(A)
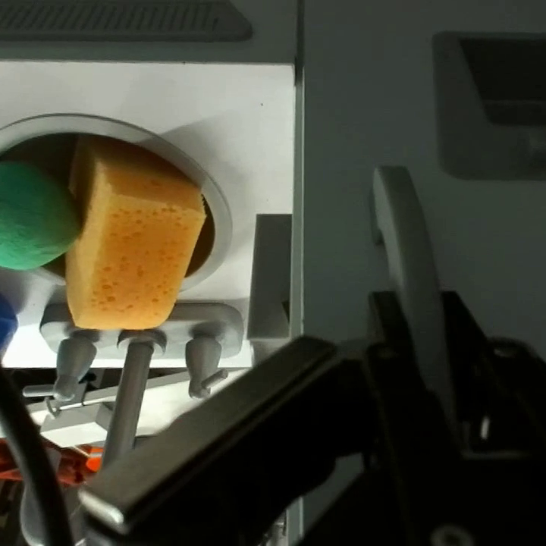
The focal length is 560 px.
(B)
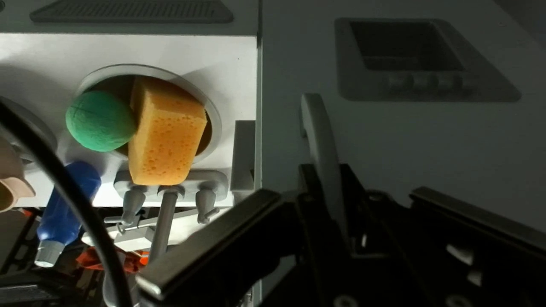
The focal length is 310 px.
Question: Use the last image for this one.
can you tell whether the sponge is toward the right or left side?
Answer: left

